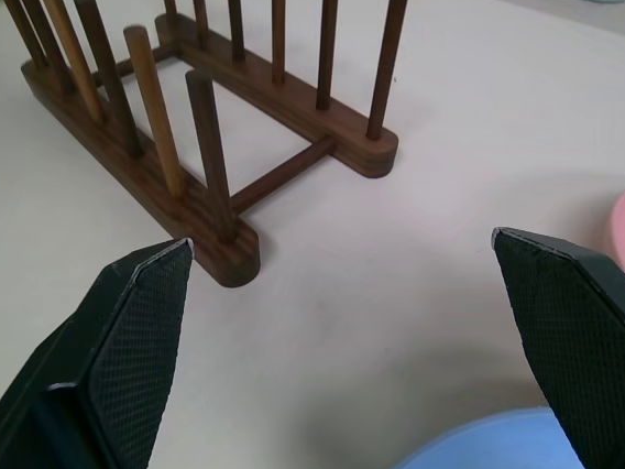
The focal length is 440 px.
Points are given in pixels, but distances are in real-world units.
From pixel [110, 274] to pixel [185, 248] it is 1 inch.
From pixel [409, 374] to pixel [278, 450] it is 2 inches.
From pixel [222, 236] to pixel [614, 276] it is 6 inches.
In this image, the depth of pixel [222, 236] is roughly 7 inches.
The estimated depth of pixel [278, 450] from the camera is 6 inches.
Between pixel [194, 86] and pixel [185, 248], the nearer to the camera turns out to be pixel [185, 248].
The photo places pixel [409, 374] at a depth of 7 inches.
